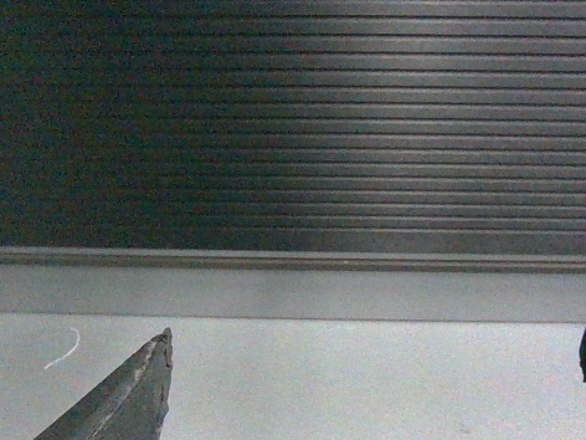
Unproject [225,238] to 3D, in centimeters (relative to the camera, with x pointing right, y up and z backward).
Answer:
(-10.9, -3.0, -82.7)

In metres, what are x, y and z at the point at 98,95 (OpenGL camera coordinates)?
(-0.274, 0.177, -0.729)

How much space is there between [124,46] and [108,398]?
0.685 metres

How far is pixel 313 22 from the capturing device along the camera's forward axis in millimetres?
650

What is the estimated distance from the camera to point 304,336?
956 mm

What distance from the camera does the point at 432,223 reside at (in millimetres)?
781

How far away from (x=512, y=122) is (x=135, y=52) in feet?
1.741

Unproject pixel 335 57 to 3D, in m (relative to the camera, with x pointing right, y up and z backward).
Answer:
(0.059, 0.218, -0.673)

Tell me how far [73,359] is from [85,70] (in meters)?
0.527

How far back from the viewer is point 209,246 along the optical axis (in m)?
0.854

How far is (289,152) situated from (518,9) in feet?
1.155

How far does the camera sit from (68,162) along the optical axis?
0.785 m

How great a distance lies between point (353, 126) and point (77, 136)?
1.345ft

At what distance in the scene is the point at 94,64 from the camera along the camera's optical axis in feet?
2.307

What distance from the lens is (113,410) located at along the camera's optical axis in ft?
0.259

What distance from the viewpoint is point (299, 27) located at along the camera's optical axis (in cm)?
65.3

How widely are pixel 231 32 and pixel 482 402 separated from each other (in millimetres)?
679

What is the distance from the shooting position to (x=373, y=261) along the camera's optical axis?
0.845 meters
